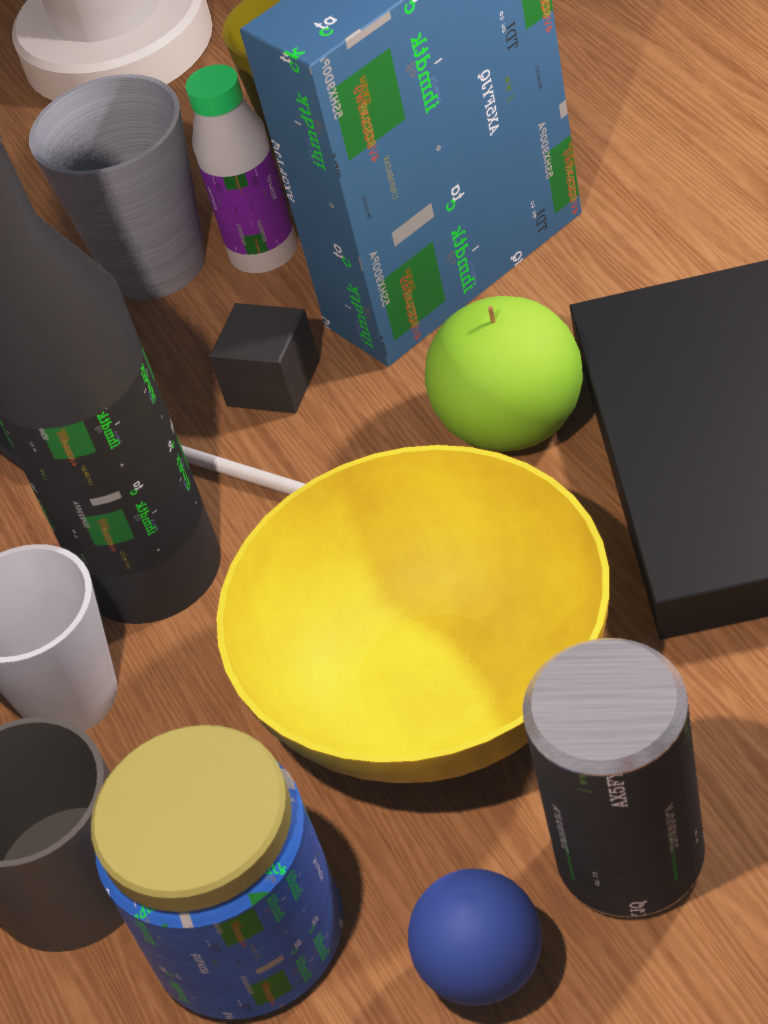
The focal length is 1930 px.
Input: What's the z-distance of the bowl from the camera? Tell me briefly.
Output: It's roughly 965 millimeters from the lens.
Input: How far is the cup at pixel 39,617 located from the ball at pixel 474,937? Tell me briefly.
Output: Looks like 302 millimeters.
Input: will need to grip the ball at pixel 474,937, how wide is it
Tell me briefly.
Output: Around 55 millimeters across.
